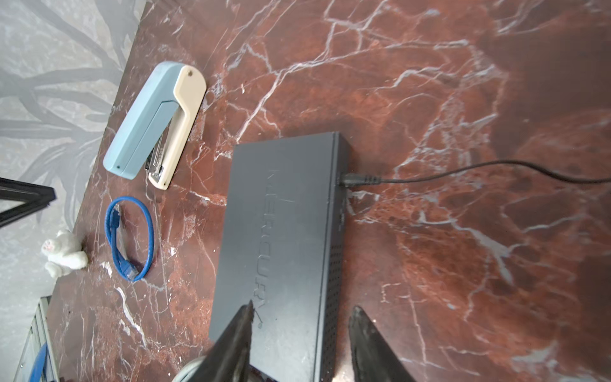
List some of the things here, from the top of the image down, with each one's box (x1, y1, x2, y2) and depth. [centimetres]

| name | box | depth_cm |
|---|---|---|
| blue and white stapler | [103, 61, 207, 190] | 25.9 |
| black power cable | [341, 159, 611, 187] | 14.7 |
| blue ethernet cable | [105, 196, 154, 282] | 31.4 |
| white cat figurine | [41, 229, 88, 278] | 39.1 |

